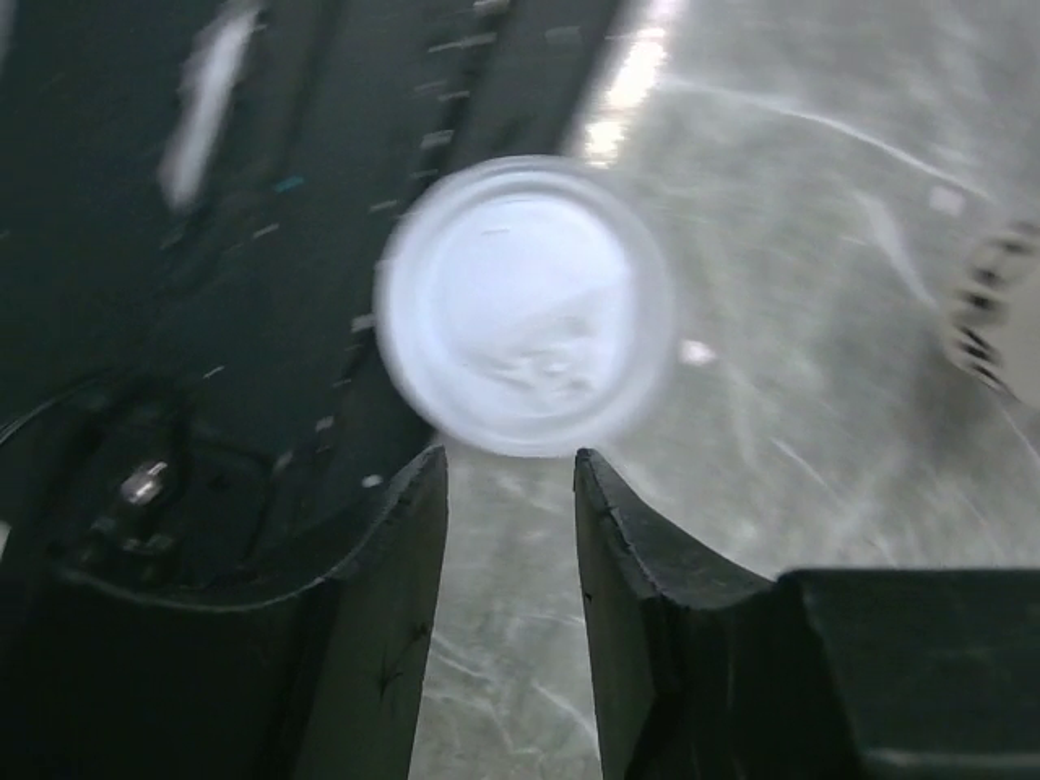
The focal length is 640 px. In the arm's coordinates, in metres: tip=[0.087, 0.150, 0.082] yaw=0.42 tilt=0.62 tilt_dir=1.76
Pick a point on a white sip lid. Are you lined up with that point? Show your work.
White sip lid: at (525, 309)
Spot straight below the gripper: (483, 381)
Gap right in the picture ≈ 0.015 m
Gap up in the picture ≈ 0.025 m
Picture right, in the arm's axes = (cos(yaw), sin(yaw)) = (cos(0.42), sin(0.42)) = (0.913, 0.408)
Picture up, in the arm's axes = (-sin(yaw), cos(yaw)) = (-0.408, 0.913)
Move = gap right × picture right + gap up × picture up = 0.015 × (0.913, 0.408) + 0.025 × (-0.408, 0.913) = (0.003, 0.029) m
New position = tip + move = (0.087, 0.150) + (0.003, 0.029) = (0.090, 0.179) m
Length of the move = √(0.003² + 0.029²) = 0.029 m
Lined up (within 0.02 m)? 0.029 ≥ 0.02, so no
